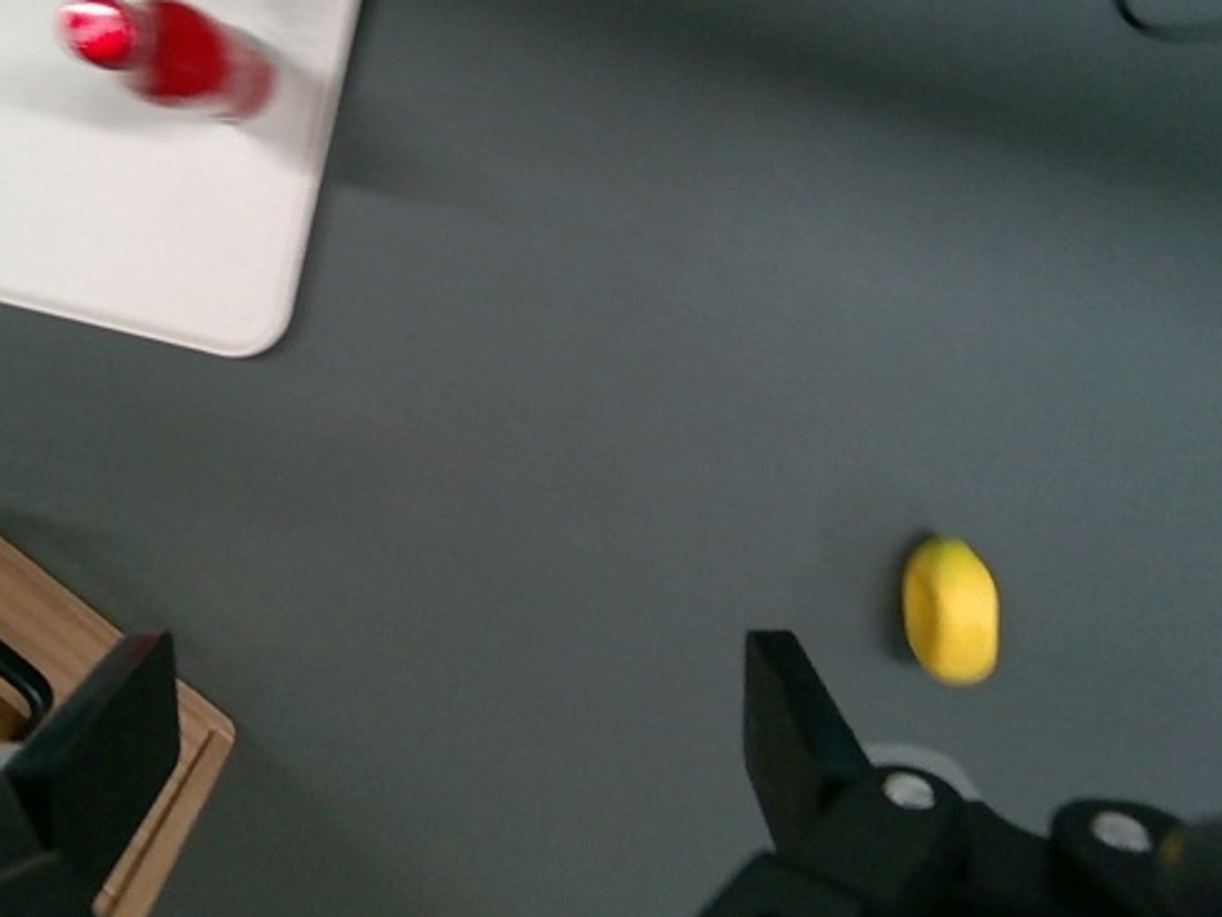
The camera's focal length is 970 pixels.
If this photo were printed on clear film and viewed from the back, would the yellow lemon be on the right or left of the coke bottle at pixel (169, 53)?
left
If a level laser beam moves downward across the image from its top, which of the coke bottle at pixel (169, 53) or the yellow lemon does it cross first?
the coke bottle
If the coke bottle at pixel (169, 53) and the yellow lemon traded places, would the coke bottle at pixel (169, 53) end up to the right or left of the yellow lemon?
right
